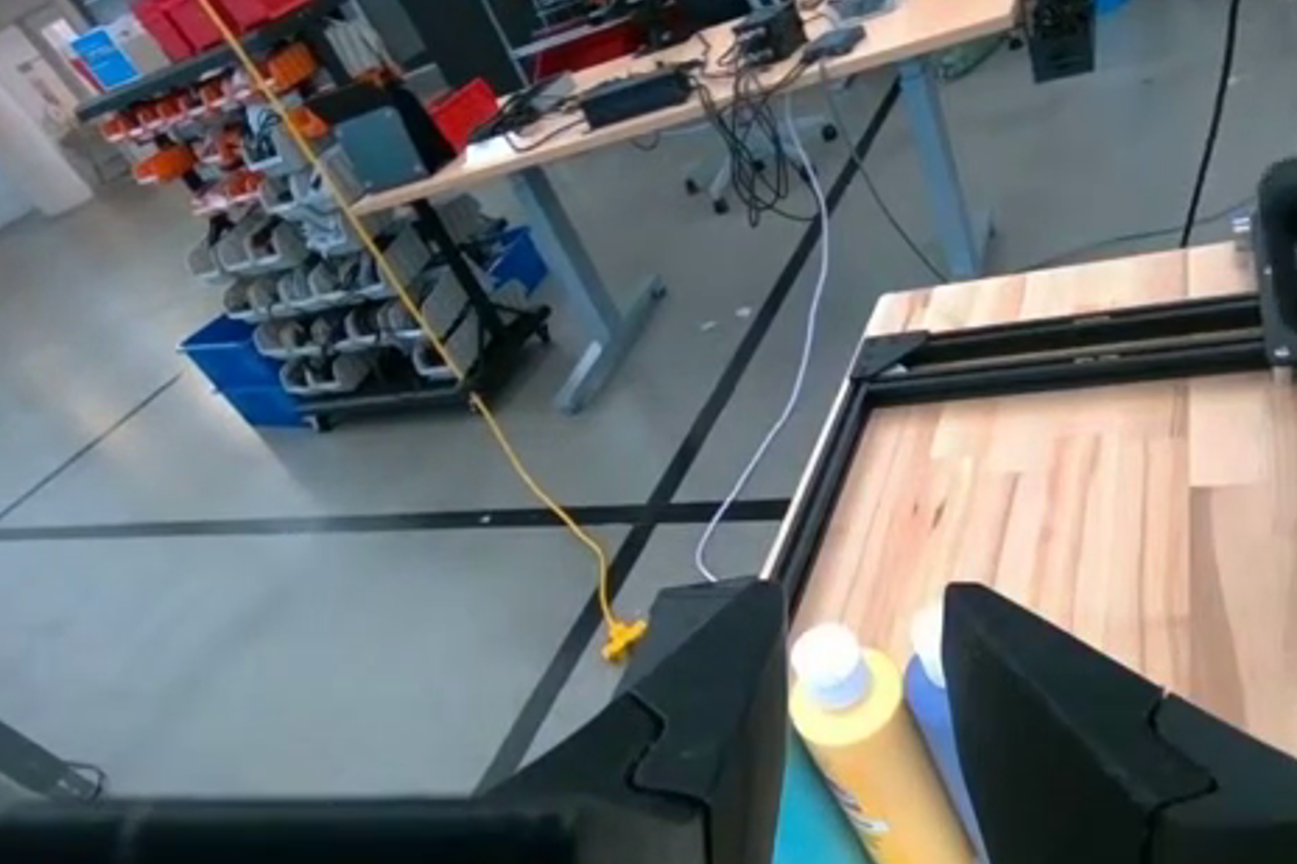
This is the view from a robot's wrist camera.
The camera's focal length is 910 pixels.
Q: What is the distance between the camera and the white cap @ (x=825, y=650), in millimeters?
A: 356 millimeters
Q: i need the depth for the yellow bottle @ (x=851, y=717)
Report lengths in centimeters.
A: 35.8 centimeters
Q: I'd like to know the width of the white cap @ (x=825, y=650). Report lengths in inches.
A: 1.0 inches
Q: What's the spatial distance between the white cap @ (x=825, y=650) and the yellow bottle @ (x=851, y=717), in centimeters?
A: 2.9 centimeters
